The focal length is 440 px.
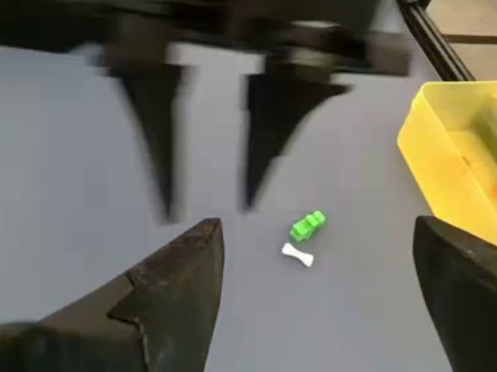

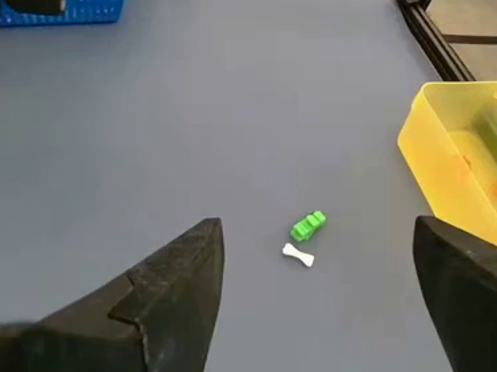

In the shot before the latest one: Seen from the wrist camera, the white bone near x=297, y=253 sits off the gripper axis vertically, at 12 cm down.
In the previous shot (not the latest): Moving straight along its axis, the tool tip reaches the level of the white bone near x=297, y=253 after 20 cm.
